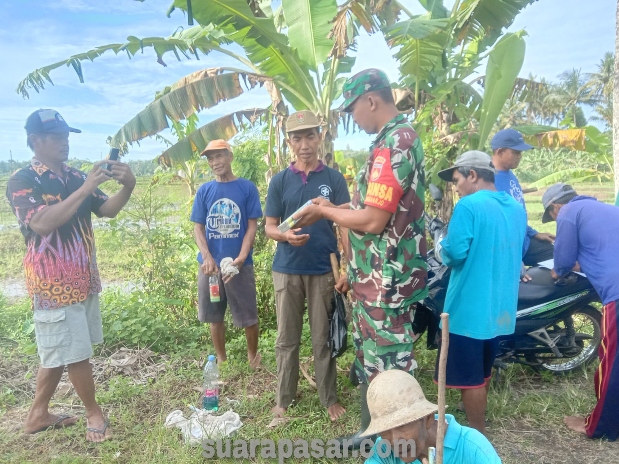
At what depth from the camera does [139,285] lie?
15.3ft

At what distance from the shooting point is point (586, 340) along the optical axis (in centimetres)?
365

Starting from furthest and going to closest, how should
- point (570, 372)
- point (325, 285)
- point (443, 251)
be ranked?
point (570, 372) → point (325, 285) → point (443, 251)

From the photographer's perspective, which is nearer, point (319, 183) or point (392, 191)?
point (392, 191)

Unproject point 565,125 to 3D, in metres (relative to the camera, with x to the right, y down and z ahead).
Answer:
(3.55, -1.48, 5.69)

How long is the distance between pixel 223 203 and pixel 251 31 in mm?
1683

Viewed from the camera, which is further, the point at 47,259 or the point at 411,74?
the point at 411,74

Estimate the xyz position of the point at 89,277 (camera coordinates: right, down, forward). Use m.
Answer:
(-1.43, 0.30, 2.67)

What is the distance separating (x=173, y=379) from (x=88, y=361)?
3.00 ft

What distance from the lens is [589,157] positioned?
15594mm

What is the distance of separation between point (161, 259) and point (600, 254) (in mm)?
3795

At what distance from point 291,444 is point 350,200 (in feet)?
5.38

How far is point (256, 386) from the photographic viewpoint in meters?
3.30

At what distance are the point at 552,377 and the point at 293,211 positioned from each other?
253 cm

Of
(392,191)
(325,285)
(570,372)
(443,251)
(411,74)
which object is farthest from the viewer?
(411,74)

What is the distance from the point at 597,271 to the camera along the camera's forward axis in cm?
261

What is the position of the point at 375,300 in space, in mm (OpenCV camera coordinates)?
(341, 355, 2123)

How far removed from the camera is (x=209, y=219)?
136 inches

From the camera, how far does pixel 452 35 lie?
14.4 feet

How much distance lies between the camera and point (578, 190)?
15.3 metres

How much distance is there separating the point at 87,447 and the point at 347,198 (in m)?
2.32

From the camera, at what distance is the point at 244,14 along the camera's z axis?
144 inches

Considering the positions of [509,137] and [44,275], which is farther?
[509,137]
